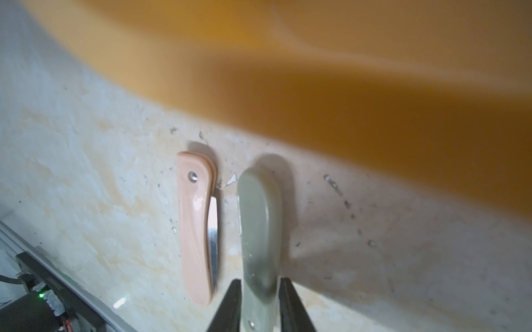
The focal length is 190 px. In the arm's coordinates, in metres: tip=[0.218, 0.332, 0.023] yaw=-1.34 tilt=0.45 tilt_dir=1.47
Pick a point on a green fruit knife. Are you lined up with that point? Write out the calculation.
Green fruit knife: pixel (259, 224)
Going straight down, the gripper lands at: (263, 278)
Error right in the picture ≈ -0.002 m
Error up in the picture ≈ 0.029 m
Picture right, in the arm's axes = (cos(yaw), sin(yaw)) = (cos(-1.34), sin(-1.34)) = (0.229, -0.973)
Picture up, in the arm's axes = (-sin(yaw), cos(yaw)) = (0.973, 0.229)
Move = error right × picture right + error up × picture up = -0.002 × (0.229, -0.973) + 0.029 × (0.973, 0.229) = (0.028, 0.009) m
New position = tip + move = (0.218, 0.332) + (0.028, 0.009) = (0.246, 0.341) m
Distance to move = √(0.028² + 0.009²) = 0.029 m
Lined up (within 0.02 m)? 0.029 ≥ 0.02, so no
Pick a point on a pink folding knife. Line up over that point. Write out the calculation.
Pink folding knife: pixel (196, 230)
Going straight down, the gripper lands at: (263, 278)
Error right in the picture ≈ -0.040 m
Error up in the picture ≈ 0.016 m
Picture right, in the arm's axes = (cos(yaw), sin(yaw)) = (cos(-1.34), sin(-1.34)) = (0.229, -0.973)
Picture up, in the arm's axes = (-sin(yaw), cos(yaw)) = (0.973, 0.229)
Move = error right × picture right + error up × picture up = -0.040 × (0.229, -0.973) + 0.016 × (0.973, 0.229) = (0.006, 0.043) m
New position = tip + move = (0.218, 0.332) + (0.006, 0.043) = (0.224, 0.375) m
Distance to move = √(0.006² + 0.043²) = 0.043 m
Lined up already (within 0.02 m)? 0.043 ≥ 0.02, so no
